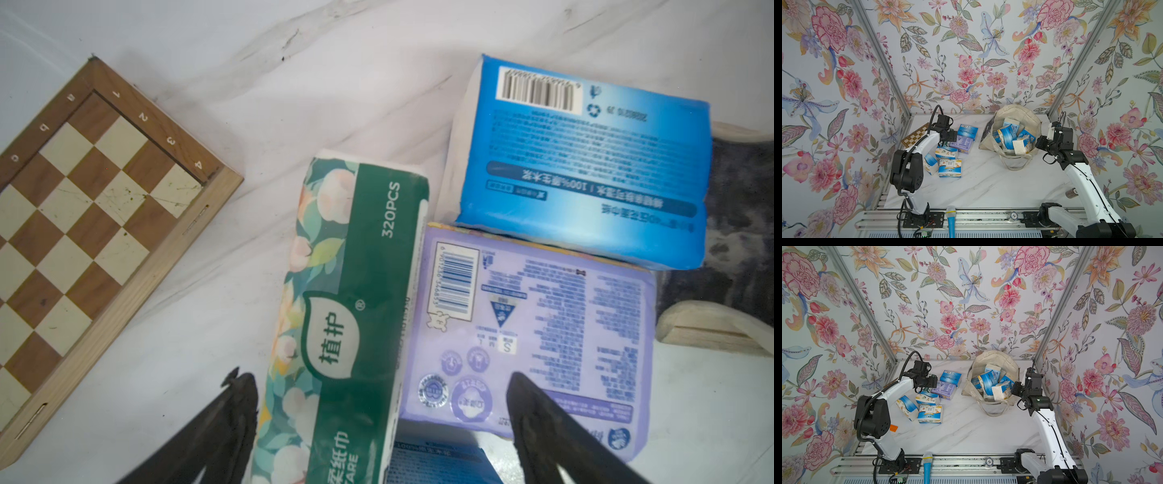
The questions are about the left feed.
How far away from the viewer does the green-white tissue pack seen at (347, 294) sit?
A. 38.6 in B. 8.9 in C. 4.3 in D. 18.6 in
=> C
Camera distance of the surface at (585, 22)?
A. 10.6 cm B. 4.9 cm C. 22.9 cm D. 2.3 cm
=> C
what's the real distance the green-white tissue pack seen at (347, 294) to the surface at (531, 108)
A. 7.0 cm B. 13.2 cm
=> B
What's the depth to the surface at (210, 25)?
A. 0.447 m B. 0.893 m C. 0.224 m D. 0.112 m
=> C
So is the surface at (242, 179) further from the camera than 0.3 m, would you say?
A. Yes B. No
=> B
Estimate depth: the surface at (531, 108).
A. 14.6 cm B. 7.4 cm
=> A
